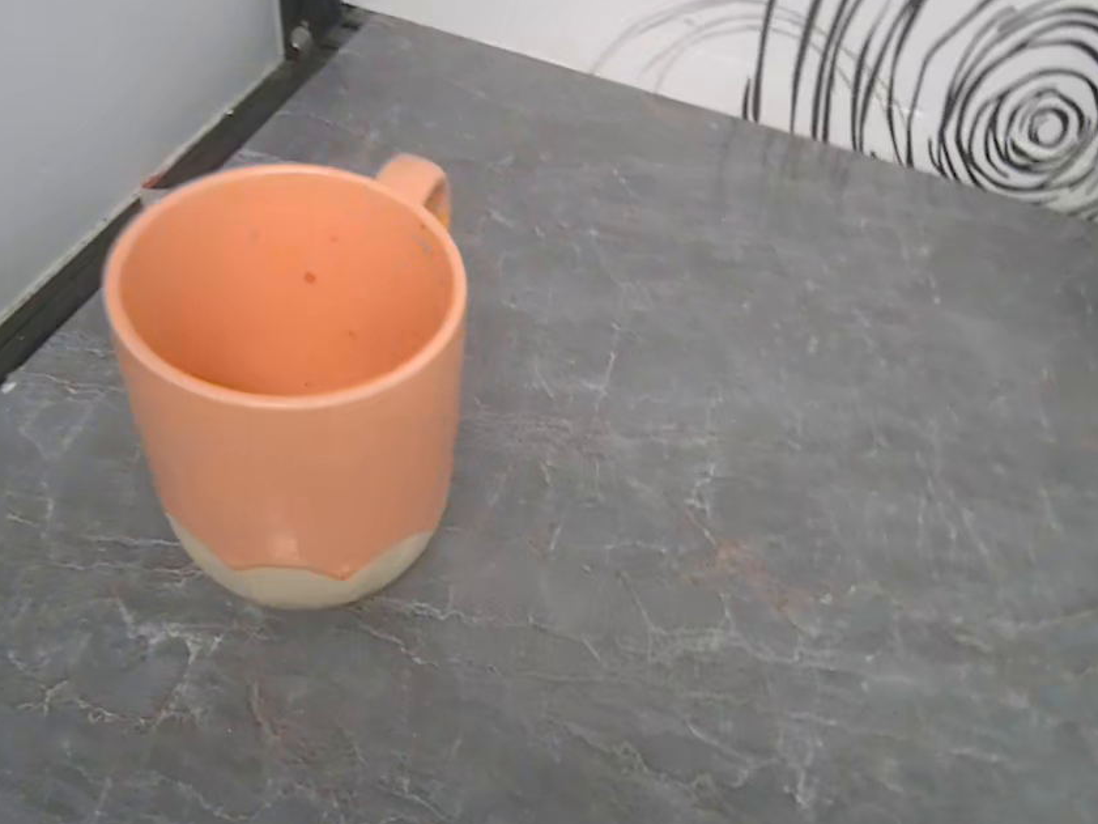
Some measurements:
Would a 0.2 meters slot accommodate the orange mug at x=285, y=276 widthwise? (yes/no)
Yes.

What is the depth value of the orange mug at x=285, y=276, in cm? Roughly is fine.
The camera is 26 centimeters from the orange mug at x=285, y=276.

